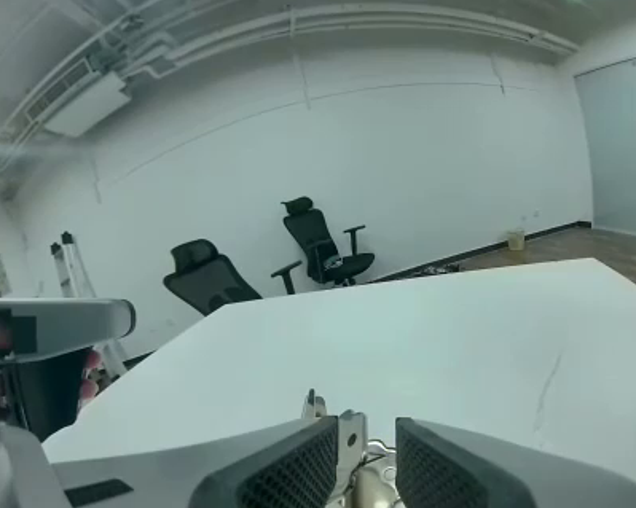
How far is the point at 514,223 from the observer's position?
2.461 metres

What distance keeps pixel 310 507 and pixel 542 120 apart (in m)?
4.112

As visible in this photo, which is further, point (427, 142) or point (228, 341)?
point (427, 142)

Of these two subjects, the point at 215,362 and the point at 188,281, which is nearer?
the point at 215,362

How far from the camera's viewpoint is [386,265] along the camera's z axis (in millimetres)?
2542

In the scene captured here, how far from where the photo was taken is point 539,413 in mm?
111

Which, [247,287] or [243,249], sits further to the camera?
[243,249]

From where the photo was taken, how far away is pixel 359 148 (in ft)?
7.715

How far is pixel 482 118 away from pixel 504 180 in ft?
2.593

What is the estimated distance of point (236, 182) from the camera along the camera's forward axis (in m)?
2.385

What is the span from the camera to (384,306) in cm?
38.1

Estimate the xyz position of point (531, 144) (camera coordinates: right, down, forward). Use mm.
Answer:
(2615, -1564, 2281)

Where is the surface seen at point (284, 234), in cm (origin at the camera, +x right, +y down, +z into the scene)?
(-33.8, -19.4, 247.2)

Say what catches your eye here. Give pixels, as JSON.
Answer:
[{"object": "clip", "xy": [351, 478]}]

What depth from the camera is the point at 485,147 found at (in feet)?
7.620

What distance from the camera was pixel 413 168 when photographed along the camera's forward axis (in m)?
2.379

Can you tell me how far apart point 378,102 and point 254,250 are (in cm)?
196.5

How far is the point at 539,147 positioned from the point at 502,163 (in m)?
0.729
